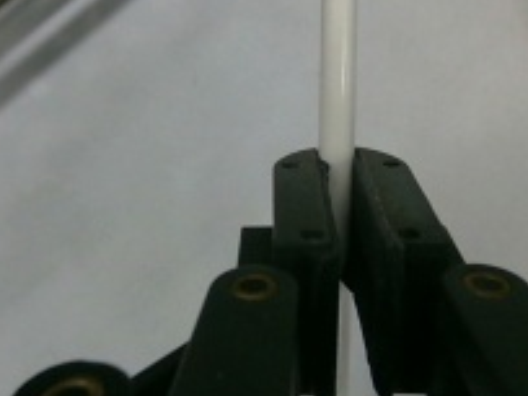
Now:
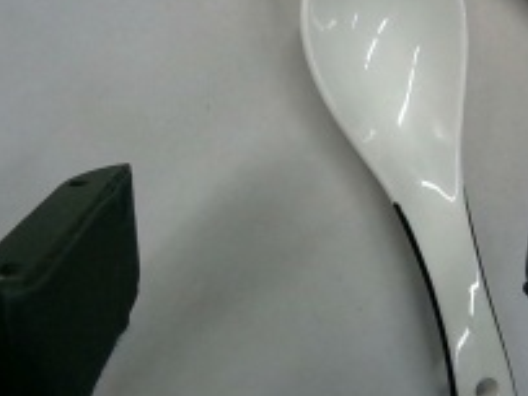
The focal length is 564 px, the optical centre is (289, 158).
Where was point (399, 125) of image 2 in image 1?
out of view
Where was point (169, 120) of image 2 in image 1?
[457, 66]
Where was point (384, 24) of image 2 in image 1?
out of view
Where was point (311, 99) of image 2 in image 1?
out of view
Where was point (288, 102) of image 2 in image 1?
out of view
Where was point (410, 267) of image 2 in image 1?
out of view
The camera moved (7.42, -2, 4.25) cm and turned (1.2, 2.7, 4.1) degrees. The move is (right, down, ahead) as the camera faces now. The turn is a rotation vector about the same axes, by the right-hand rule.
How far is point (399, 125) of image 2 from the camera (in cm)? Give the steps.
Same point in image 1: out of view, so can't triangulate
Depth by eye ≈ 14.0 cm
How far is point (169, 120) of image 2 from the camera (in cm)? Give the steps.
Same point in image 1: (457, 66)
Lens distortion: small
With the camera's turn undone = (457, 66) rotated by (-1.2, -2.7, -4.1) degrees = (422, 69)
Parallax in x = 422 − 169 = 253 px
Pixels from centre = 422 − 289 = 133 px
Depth = (focal length × move right − pixels from centre × move ahead) / parallax = (564 × 7.42 − 133 × 4.25) / 253 = (4184.88 − 565.25) / 253 = 3619.63 / 253 = 14.3 cm
